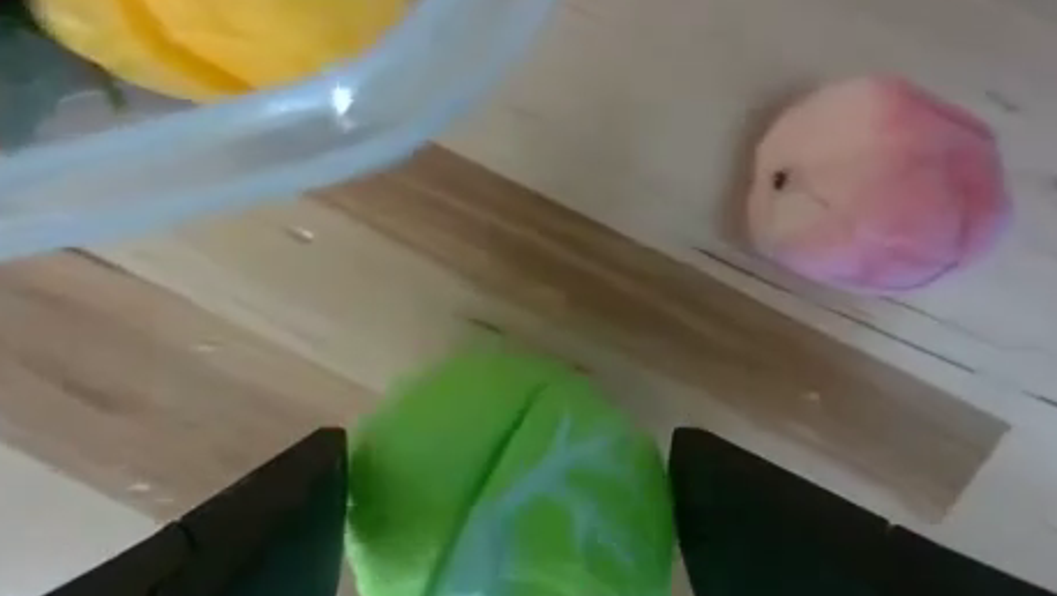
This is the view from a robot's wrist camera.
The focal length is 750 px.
is the pink toy at (875, 179) thinner than 1.4 centimetres across No
Judging from the image, how far is the green leafy toy at (506, 539) from the pink toy at (875, 179)? ~6.5 centimetres
